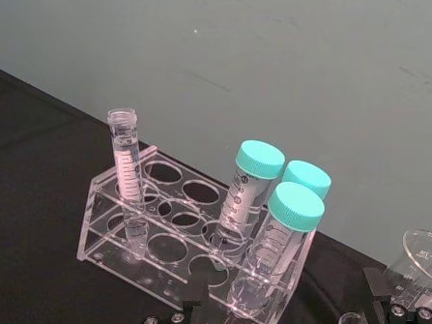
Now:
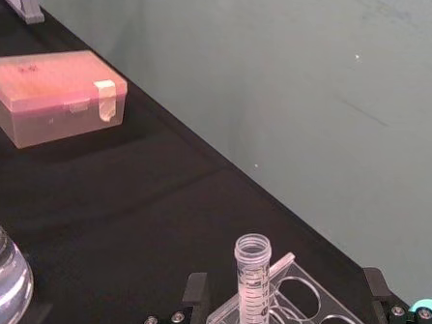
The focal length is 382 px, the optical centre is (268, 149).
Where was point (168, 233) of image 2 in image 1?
[34, 167]
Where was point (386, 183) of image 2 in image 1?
[234, 141]
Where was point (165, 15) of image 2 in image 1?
out of view
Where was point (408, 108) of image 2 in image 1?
[243, 72]
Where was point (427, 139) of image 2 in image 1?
[262, 97]
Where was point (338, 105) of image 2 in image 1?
[184, 77]
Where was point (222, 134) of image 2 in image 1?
hidden
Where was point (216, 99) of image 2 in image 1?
[57, 85]
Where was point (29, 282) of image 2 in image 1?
out of view
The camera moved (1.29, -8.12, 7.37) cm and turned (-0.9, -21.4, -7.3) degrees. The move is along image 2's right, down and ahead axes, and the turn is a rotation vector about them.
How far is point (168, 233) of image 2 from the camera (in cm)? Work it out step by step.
In image 1: (34, 167)
Lens distortion: small
With the camera's turn undone = (34, 167) rotated by (0.9, 21.4, 7.3) degrees = (200, 141)
Disparity in y = 141 - 233 = -92 px
Pixels from centre = 141 - 149 = -8 px
Depth = (focal length × move down - pixels from centre × move ahead) / disparity = (382 × (-8.12) - (-8) × 7.37) / (-92) = (-3101.84 - (-58.96)) / (-92) = -3042.88 / (-92) = 33.1 cm
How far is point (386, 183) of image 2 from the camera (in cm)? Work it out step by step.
In image 1: (234, 141)
Lens distortion: small
With the camera's turn undone = (234, 141) rotated by (0.9, 21.4, 7.3) degrees = (381, 140)
Disparity in y = 140 - 183 = -43 px
Pixels from centre = 140 - 149 = -9 px
Depth = (focal length × move down - pixels from centre × move ahead) / disparity = (382 × (-8.12) - (-9) × 7.37) / (-43) = (-3101.84 - (-66.33)) / (-43) = -3035.51 / (-43) = 70.6 cm
